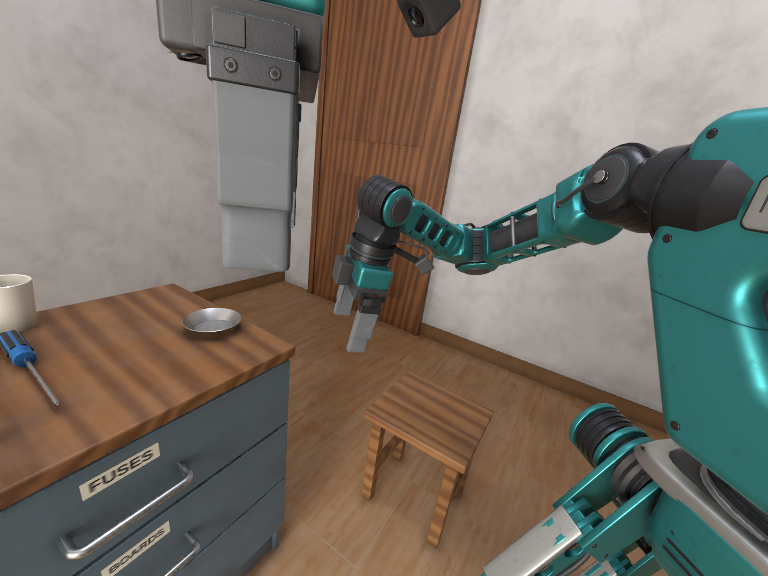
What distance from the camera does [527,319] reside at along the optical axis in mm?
1765

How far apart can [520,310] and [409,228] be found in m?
1.472

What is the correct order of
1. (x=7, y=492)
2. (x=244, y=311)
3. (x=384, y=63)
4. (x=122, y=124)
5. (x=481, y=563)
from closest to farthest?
(x=7, y=492) < (x=481, y=563) < (x=122, y=124) < (x=384, y=63) < (x=244, y=311)

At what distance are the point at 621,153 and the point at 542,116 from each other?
4.499 ft

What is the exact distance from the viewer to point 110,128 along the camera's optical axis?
1.532 metres

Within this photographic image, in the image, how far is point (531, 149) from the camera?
5.172 feet

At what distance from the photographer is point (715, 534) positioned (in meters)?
0.308

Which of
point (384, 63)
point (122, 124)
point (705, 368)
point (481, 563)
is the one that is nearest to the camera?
point (705, 368)

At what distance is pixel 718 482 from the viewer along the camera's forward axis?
12.47 inches

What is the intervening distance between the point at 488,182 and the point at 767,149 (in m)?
1.535

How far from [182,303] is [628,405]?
190.5cm

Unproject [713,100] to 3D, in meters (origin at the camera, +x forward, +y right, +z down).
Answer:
(1.229, 1.212, -0.690)

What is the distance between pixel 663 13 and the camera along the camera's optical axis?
1.246 metres

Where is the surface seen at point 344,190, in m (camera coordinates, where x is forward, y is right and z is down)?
(2.160, -0.255, -0.630)

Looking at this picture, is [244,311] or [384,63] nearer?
[384,63]

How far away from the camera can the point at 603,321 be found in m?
1.580

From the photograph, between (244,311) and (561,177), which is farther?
(244,311)

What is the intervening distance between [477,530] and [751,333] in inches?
39.77

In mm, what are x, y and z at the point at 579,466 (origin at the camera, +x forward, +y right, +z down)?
(1289, 754, 689)

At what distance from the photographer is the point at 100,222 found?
1.602 metres

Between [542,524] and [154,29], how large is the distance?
7.492 feet

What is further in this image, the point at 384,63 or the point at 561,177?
the point at 384,63

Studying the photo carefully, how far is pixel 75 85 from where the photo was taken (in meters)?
1.397
